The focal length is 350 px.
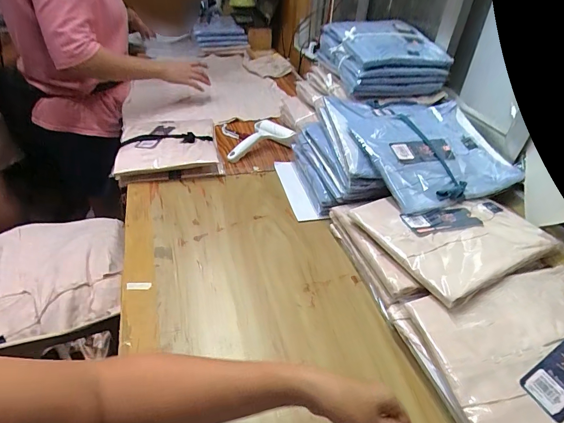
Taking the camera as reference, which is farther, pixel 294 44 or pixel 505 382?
pixel 294 44

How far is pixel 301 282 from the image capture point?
0.537 metres

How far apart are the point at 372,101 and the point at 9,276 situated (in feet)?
2.959

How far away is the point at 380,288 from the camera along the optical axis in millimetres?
503

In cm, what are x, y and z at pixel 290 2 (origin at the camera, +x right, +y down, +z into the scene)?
(3.2, -81.5, 134.6)

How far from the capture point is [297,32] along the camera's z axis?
1.414m

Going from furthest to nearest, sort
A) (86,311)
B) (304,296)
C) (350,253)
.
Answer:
(86,311), (350,253), (304,296)

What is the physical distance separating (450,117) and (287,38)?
99.3 cm

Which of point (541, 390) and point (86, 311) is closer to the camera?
point (541, 390)

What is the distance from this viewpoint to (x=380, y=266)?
1.634ft

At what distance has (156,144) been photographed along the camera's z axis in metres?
0.738

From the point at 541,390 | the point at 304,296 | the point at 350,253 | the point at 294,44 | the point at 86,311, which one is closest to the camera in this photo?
the point at 541,390

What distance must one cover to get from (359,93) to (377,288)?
446mm

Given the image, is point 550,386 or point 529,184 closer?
point 550,386

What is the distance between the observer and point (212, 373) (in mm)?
315

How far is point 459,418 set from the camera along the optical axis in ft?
1.212

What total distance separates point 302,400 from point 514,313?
295 millimetres

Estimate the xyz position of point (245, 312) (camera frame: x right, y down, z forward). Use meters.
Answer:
(-0.050, 0.139, 0.475)

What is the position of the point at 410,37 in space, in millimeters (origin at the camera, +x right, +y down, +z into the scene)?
(303, -410, 813)

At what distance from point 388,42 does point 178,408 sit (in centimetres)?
82.6

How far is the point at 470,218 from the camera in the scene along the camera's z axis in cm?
54.5

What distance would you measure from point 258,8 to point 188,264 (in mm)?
1553

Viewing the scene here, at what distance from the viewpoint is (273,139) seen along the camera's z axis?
87.6 centimetres
